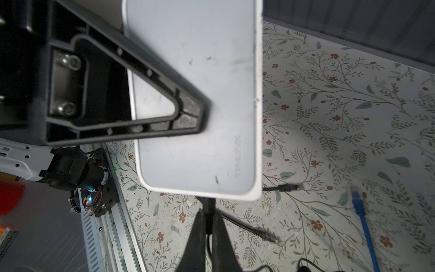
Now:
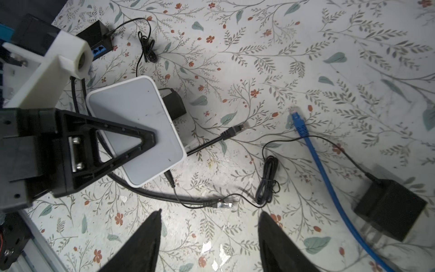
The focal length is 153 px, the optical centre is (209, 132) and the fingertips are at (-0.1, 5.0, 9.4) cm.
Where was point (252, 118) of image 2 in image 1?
[308, 183]
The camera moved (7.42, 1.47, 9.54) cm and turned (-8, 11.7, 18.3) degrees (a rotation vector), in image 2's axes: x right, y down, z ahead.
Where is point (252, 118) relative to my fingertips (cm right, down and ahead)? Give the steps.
In image 1: (308, 183)
Lens distortion: small
Without the rotation = (308, 183) rotated by (8, -11.7, -18.3) degrees = (273, 132)
Shift in x = 273 - 252 = 21 px
Pixels from centre = 273 - 209 = 64 px
Depth = (focal length * move right - pixels from centre * move ahead) / shift = (153 * 7.42 - 64 * 9.54) / 21 = (1135.26 - 610.56) / 21 = 524.7 / 21 = 25.0 cm
Right of the camera = (x - centre x) * depth / focal length = (252 - 209) * 25.0 / 153 = 7.0 cm
Down from the camera = (y - centre y) * depth / focal length = (118 - 132) * 25.0 / 153 = -2.3 cm
From the fingertips = (right, down, depth) - fingertips = (7.0, -2.3, 25.0) - (-0.1, 5.0, 9.4) = (7.1, -7.3, 15.6) cm
Between the fingers? no
